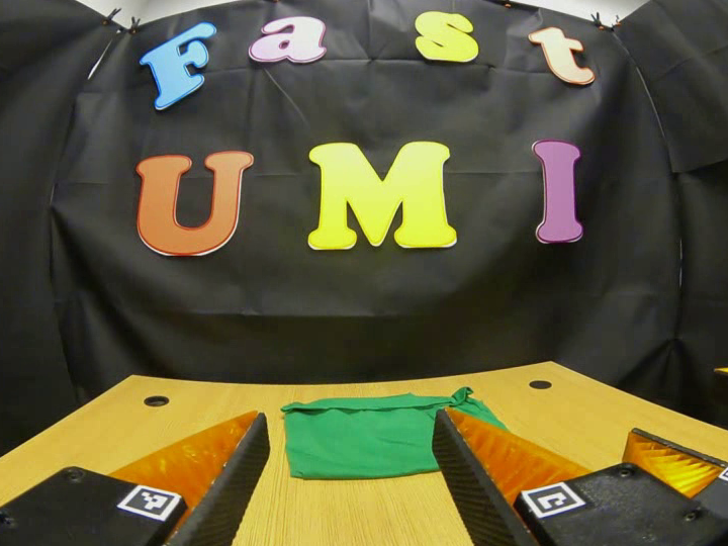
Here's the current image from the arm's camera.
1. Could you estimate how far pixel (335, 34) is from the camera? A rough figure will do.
The camera is 649 mm from pixel (335, 34).
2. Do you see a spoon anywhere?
Nope
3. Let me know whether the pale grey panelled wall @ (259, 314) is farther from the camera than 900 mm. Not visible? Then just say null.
null
